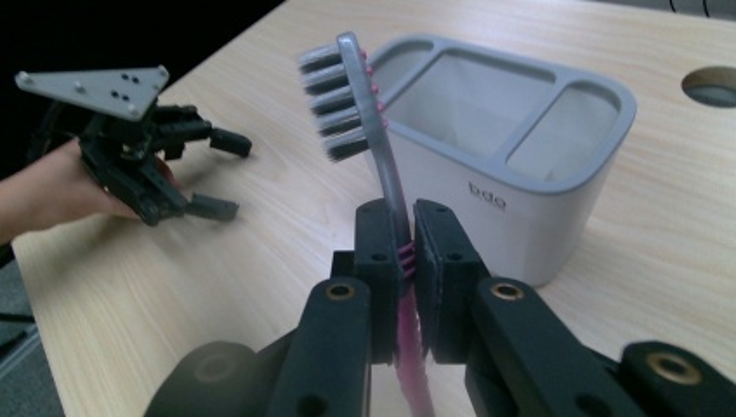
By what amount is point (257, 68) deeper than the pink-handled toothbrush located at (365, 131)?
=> 40.8 cm
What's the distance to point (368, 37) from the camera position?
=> 47.2 cm
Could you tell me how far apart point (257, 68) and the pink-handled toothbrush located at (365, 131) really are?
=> 46.4 cm
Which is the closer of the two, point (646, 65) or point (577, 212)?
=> point (577, 212)
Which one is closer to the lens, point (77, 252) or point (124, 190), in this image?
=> point (124, 190)
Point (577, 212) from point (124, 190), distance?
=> 32.2 cm
